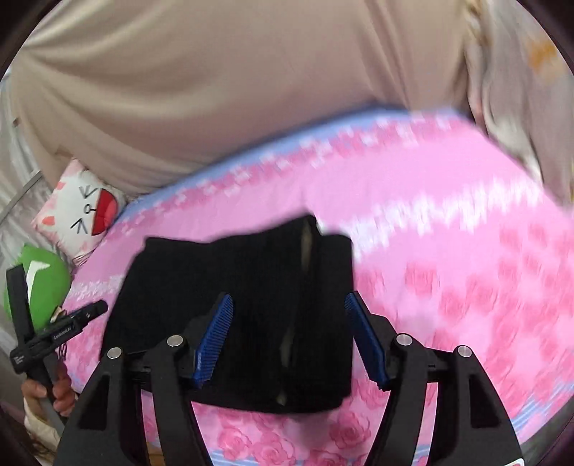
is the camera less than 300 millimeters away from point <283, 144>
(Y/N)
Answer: N
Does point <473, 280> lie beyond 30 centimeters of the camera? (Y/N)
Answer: N
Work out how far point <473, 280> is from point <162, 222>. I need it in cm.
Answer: 61.0 centimeters
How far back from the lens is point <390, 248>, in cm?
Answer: 23.5 centimeters
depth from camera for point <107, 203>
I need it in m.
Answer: 0.656 meters
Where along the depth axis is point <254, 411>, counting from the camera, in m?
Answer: 0.146 meters
